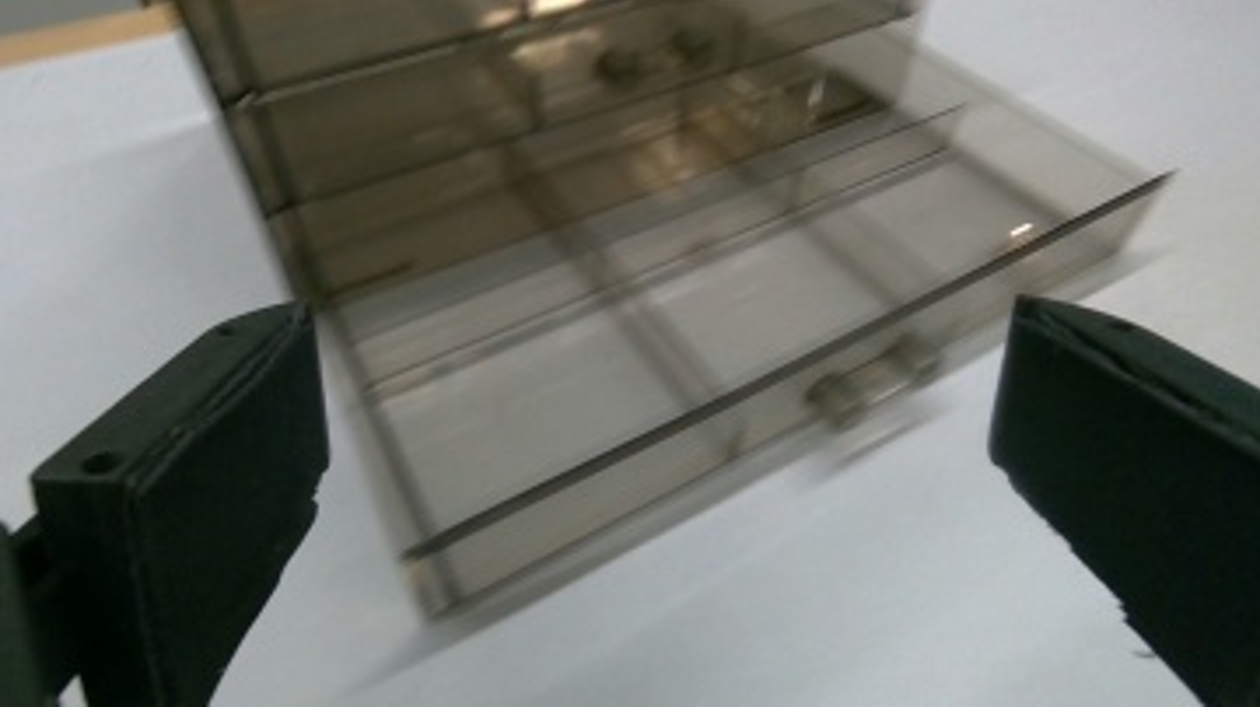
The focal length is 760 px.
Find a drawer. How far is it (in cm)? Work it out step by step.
Pixel: (649, 288)
Endpoints: (367, 409), (1067, 135)
Span in the image = sqrt((1067 - 367)^2 + (409 - 135)^2) = 752 px
Physical span: about 22.6 cm
Distance from the camera = focal length * physical span / span in the image = 760 * 22.6 / 752 = 22.8 cm
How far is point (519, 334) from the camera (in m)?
0.217
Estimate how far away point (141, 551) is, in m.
0.058
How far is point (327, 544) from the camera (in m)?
0.173
